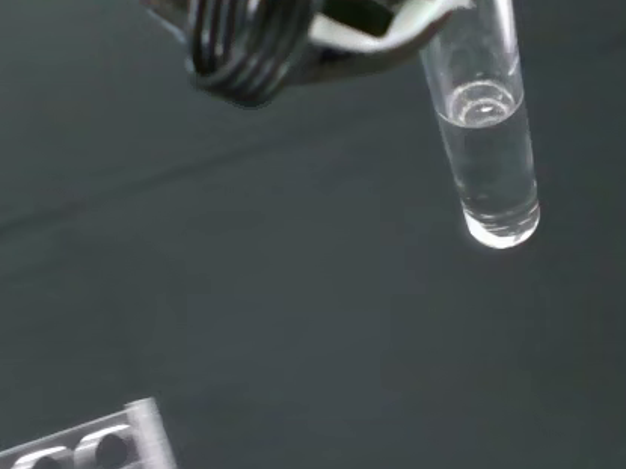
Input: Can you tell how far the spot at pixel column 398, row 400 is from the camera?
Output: 41.5 cm
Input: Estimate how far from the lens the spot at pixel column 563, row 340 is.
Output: 43.8 cm
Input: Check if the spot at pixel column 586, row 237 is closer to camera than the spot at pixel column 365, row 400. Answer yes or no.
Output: No
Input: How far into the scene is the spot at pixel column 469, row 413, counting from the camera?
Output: 41.0 cm
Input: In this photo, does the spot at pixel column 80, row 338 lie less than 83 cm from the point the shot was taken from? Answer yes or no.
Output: Yes
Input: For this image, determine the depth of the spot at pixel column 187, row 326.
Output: 45.0 cm
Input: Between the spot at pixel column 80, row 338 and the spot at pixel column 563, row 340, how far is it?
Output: 23.2 cm
